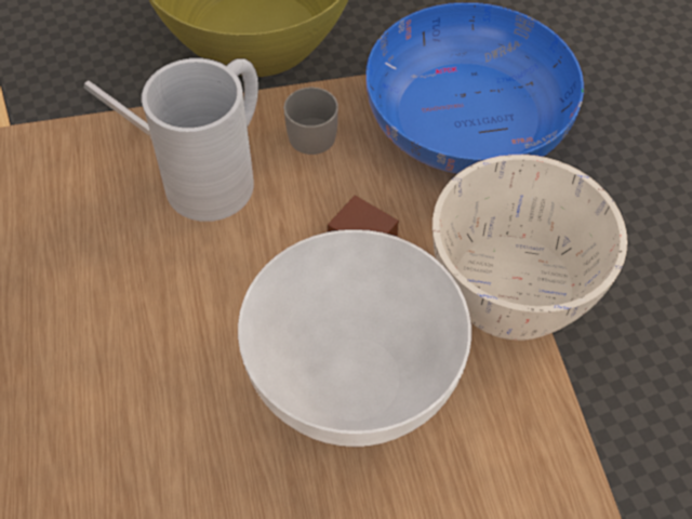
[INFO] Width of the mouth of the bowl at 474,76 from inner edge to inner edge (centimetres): 16.4
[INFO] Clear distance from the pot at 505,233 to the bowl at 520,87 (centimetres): 1.8
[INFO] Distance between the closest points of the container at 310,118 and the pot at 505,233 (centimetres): 12.2
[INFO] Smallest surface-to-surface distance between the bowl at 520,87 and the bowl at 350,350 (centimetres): 10.3
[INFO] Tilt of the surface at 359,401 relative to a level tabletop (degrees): 0
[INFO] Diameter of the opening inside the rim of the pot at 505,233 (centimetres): 11.7
